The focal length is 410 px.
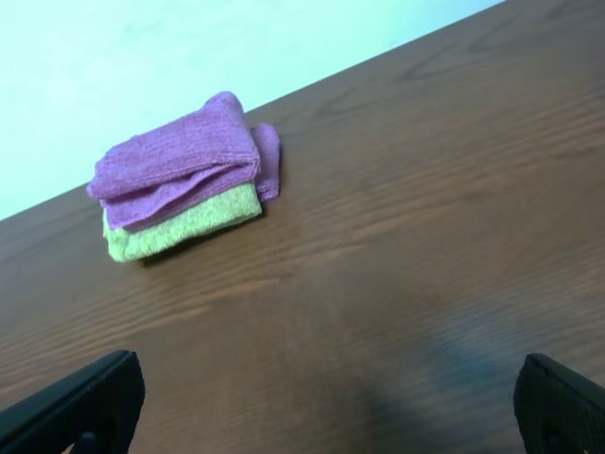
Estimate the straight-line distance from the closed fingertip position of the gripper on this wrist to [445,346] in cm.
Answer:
16.9

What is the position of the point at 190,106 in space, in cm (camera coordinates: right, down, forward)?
(-16.0, -17.3, 59.9)

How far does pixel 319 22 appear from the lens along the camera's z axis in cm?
56.0

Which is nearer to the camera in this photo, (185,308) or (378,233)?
(378,233)

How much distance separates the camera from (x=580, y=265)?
0.24 metres

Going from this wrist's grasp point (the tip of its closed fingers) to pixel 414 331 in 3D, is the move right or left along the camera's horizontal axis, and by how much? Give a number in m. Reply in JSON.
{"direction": "right", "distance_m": 0.066}

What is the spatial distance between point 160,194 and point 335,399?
0.23 metres

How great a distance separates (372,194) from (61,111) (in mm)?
465

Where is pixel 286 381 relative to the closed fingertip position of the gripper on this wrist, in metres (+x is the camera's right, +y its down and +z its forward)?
(-0.014, 0.065, 0.169)

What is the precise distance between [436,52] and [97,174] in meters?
0.43

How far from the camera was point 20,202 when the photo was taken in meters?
0.65

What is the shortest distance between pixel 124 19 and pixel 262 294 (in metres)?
0.42

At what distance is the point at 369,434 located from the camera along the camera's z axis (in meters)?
0.22

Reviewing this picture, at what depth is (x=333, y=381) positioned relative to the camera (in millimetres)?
251

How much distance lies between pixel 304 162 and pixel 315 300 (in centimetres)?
19.1

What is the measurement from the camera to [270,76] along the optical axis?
1.943 feet

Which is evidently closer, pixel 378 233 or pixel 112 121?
pixel 378 233

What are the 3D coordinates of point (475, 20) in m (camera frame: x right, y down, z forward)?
(0.239, -0.284, 0.549)

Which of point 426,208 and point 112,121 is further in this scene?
point 112,121

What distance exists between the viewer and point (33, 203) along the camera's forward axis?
2.132 ft

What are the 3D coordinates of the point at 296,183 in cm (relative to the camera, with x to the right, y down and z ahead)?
(-0.5, -4.5, 42.4)

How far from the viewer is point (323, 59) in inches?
23.19

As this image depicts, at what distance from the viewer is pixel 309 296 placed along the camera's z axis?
0.31 m

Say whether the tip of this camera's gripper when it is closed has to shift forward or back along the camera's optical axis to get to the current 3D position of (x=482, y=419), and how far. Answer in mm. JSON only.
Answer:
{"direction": "forward", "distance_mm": 109}

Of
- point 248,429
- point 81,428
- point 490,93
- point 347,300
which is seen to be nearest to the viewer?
point 81,428

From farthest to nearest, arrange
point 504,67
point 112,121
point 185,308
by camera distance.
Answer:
point 112,121
point 504,67
point 185,308

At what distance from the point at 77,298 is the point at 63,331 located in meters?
0.04
